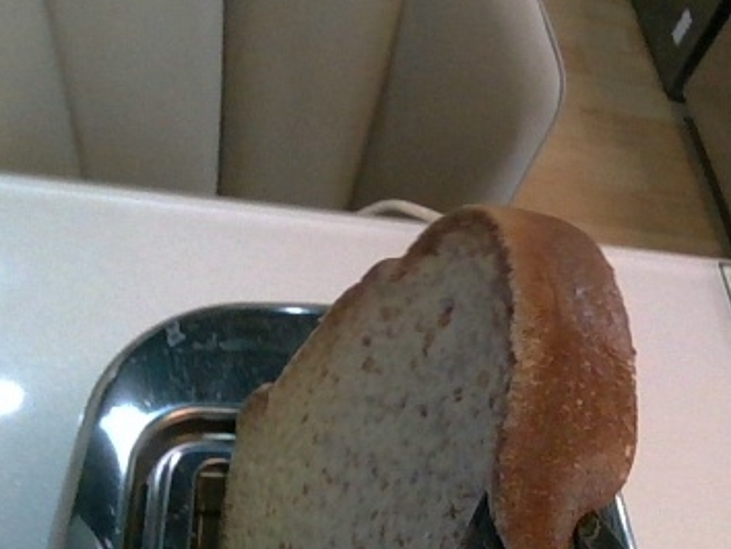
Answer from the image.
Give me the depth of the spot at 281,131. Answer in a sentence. The spot at 281,131 sits 741 mm from the camera.
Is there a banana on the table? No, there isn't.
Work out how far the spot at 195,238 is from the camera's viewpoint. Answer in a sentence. The distance between the lens and the spot at 195,238 is 513 mm.
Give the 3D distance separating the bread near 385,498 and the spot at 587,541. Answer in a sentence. The direct distance between the bread near 385,498 and the spot at 587,541 works out to 46 mm.
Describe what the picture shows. A thick slice of brown-crusted bread is held above a shiny metal appliance that looks like a toaster, on a white table with a padded light-coloured seat behind it.
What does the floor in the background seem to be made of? Wood, or something that looks like it.
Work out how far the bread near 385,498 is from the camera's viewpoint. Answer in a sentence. The distance between the lens and the bread near 385,498 is 123 mm.
